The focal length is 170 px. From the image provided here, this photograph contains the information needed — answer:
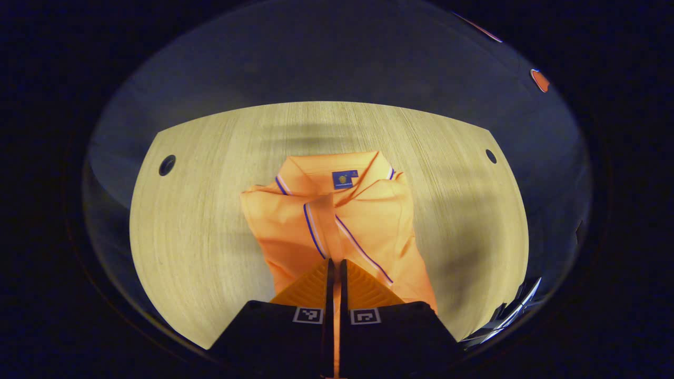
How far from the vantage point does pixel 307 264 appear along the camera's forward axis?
19.3 centimetres

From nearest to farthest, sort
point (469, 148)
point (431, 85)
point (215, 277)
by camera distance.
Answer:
point (215, 277) → point (431, 85) → point (469, 148)

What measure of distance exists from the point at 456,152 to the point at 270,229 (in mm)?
423

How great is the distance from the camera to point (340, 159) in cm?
26.7

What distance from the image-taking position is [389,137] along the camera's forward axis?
12.54 inches

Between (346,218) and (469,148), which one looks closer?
(346,218)

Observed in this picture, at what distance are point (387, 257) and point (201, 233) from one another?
29.5 cm

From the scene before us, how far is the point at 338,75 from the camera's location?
0.795 ft

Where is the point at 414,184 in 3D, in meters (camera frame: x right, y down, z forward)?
(0.141, -0.019, 0.283)

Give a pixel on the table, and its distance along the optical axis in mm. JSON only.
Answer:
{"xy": [200, 221], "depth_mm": 214}

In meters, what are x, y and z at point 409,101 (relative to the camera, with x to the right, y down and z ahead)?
(0.177, -0.255, 0.328)

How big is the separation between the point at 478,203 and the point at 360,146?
295 millimetres

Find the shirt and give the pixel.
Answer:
(337, 221)

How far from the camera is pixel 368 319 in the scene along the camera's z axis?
60 mm

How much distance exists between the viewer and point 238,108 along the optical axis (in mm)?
285

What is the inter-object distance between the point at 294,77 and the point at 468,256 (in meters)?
0.506

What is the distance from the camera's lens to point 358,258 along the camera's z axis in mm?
206

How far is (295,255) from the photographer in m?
0.199

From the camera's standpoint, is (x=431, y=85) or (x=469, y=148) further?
(x=469, y=148)
